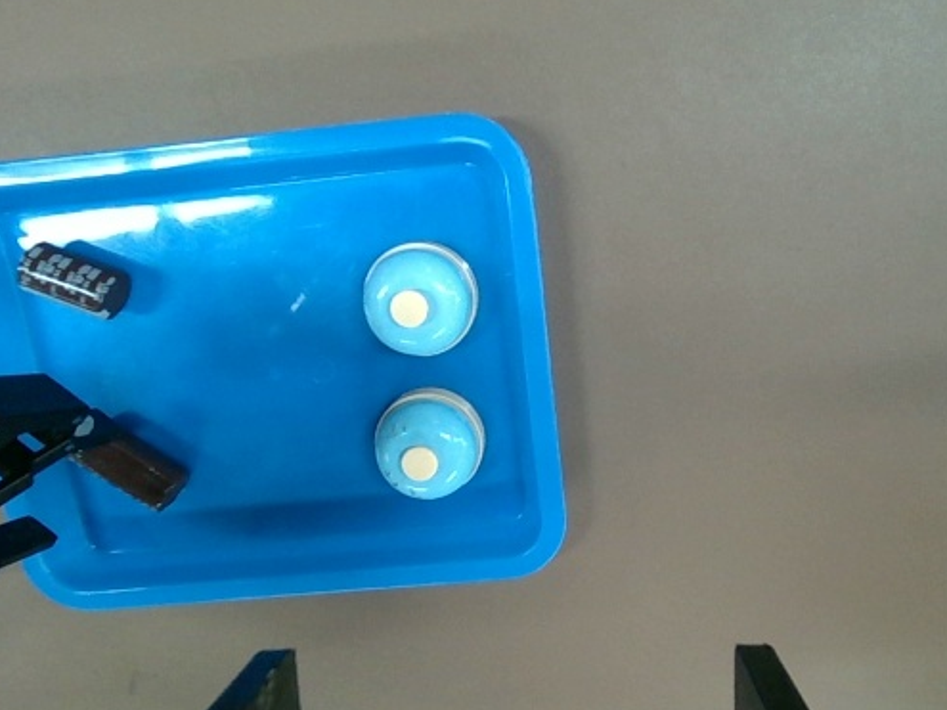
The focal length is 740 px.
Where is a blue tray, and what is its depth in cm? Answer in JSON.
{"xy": [240, 360], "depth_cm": 43.9}
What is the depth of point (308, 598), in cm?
48.3
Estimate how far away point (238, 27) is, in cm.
39.4
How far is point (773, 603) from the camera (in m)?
0.478
